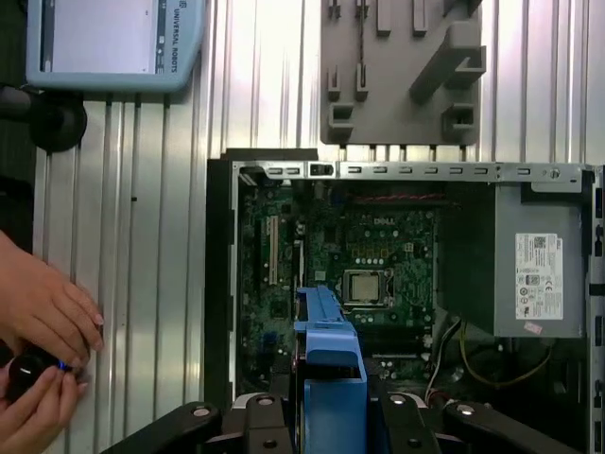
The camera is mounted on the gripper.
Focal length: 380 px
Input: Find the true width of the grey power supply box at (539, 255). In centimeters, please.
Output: Probably around 15 cm.
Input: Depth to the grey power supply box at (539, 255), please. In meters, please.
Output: About 0.33 m from the camera.
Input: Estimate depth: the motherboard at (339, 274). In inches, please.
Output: Roughly 19 in from the viewpoint.
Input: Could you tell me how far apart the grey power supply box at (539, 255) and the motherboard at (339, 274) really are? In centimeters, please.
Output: Approximately 22 cm.
